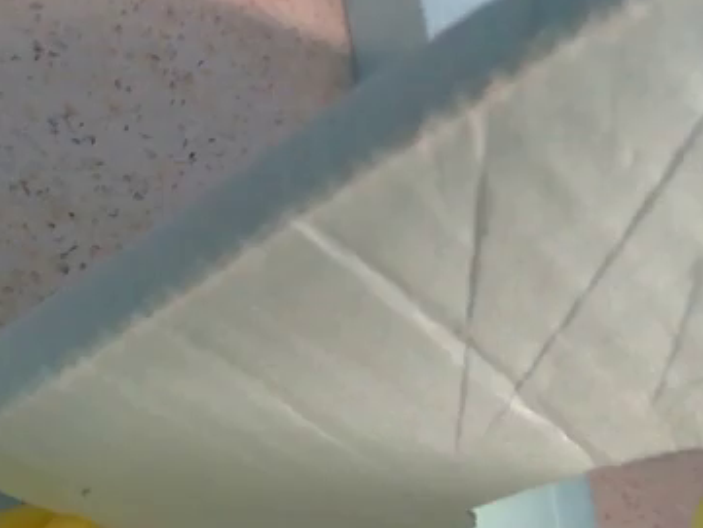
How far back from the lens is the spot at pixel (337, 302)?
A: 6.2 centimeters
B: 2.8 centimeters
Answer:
A
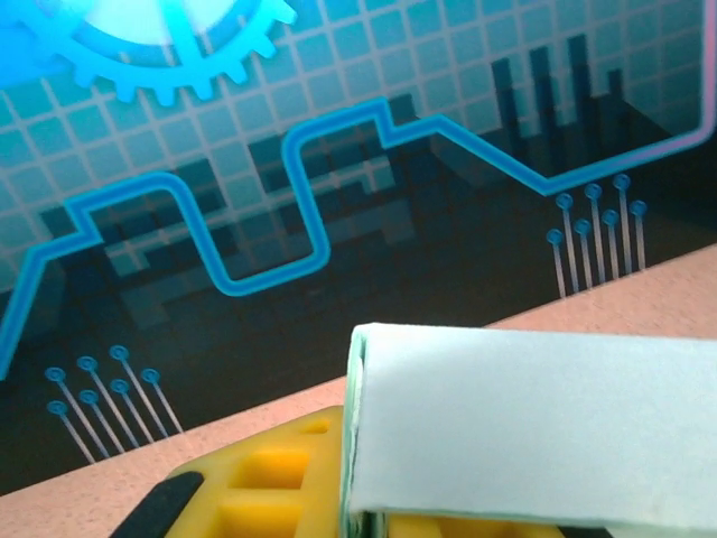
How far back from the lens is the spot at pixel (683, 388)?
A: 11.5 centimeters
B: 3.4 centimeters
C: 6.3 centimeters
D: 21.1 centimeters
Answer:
C
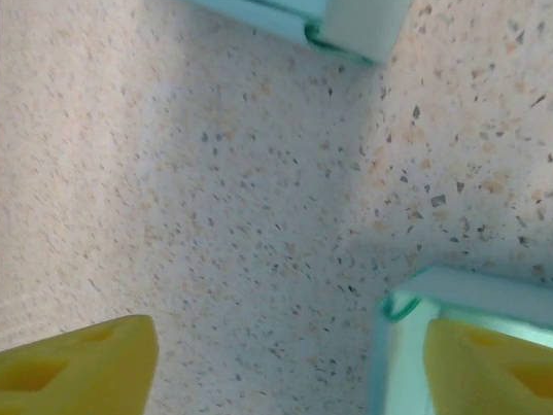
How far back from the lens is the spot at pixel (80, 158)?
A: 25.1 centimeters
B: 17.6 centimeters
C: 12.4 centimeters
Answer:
A
